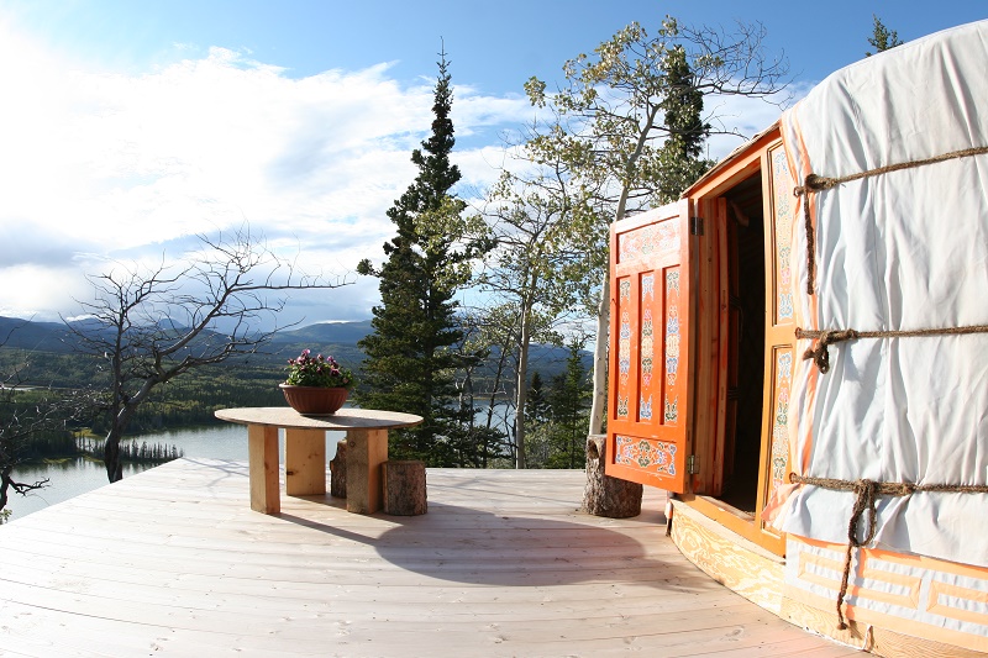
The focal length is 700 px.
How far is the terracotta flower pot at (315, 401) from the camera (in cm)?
393.6
